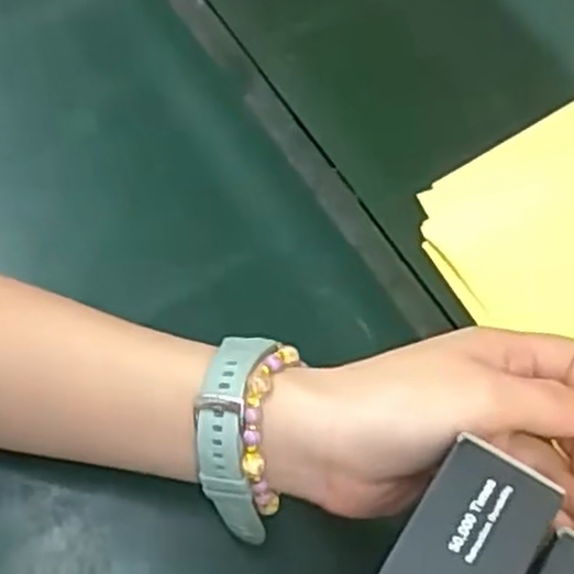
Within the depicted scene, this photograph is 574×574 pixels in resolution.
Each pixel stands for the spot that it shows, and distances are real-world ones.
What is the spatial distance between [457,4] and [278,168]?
0.18 m

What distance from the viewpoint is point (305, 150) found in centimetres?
47.3

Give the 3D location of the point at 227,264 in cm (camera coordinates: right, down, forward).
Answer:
(-3.4, -1.3, 44.9)

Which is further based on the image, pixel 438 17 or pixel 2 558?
pixel 438 17

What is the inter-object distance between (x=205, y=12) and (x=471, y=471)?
0.35 m

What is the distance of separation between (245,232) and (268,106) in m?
0.08

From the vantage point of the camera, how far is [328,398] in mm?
282

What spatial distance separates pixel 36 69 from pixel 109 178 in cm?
8.6

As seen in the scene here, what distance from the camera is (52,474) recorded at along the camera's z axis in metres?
0.39

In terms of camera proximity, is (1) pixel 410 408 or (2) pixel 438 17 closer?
(1) pixel 410 408

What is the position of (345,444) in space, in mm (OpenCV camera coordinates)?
(19, 54, 277)

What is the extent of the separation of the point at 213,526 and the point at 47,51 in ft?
0.97

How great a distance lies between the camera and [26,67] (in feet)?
1.57

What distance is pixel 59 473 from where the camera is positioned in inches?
15.19

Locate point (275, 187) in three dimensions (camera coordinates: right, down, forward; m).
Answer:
(-0.007, -0.056, 0.458)

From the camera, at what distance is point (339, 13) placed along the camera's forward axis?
522 mm

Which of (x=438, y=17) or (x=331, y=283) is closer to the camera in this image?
(x=331, y=283)

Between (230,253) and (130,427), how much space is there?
0.514 feet

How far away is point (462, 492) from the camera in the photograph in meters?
0.26

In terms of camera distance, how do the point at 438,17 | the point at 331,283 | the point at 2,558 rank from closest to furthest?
the point at 2,558
the point at 331,283
the point at 438,17

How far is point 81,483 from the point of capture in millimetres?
387

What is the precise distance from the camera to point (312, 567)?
379 mm

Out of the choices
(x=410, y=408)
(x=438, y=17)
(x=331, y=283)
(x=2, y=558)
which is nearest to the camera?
(x=410, y=408)
